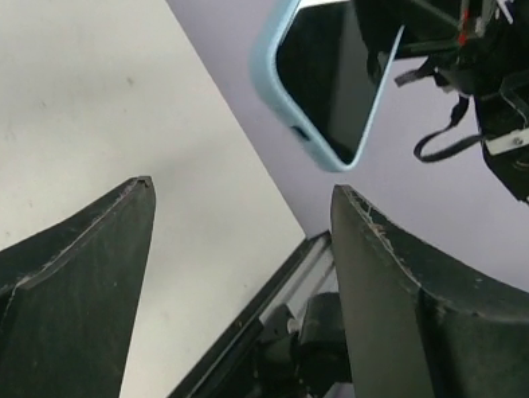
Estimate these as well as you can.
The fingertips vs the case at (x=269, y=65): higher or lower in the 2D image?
lower
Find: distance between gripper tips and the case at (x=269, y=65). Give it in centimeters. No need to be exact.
6
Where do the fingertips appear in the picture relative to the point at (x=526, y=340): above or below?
above
